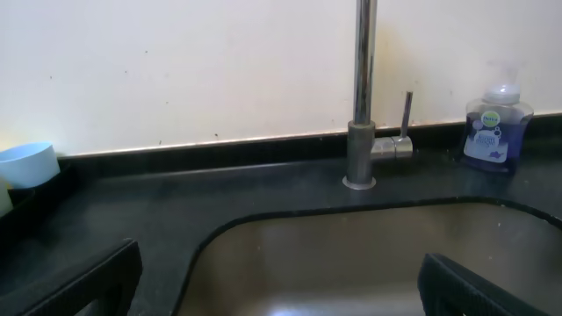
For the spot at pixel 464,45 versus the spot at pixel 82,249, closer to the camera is the spot at pixel 82,249.
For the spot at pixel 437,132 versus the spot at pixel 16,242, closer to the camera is the spot at pixel 16,242.
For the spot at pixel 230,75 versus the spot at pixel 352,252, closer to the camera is the spot at pixel 352,252.
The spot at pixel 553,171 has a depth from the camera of four hundred sixteen millimetres.
